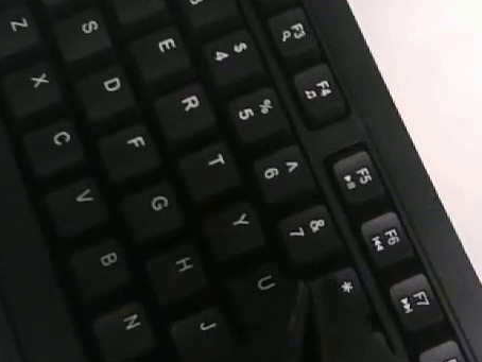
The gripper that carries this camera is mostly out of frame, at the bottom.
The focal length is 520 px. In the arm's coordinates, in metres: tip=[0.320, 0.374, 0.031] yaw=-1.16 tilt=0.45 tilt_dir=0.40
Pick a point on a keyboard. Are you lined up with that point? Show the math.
Keyboard: pixel (177, 164)
Where the gripper would land: (306, 328)
Offset right in the picture ≈ -0.037 m
Offset up in the picture ≈ 0.046 m
Picture right, in the arm's axes = (cos(yaw), sin(yaw)) = (cos(-1.16), sin(-1.16)) = (0.399, -0.917)
Picture up, in the arm's axes = (-sin(yaw), cos(yaw)) = (0.917, 0.399)
Move = offset right × picture right + offset up × picture up = -0.037 × (0.399, -0.917) + 0.046 × (0.917, 0.399) = (0.027, 0.052) m
New position = tip + move = (0.320, 0.374) + (0.027, 0.052) = (0.347, 0.426) m
Distance to move = √(0.027² + 0.052²) = 0.059 m
Lined up (within 0.02 m)? 0.059 ≥ 0.02, so no
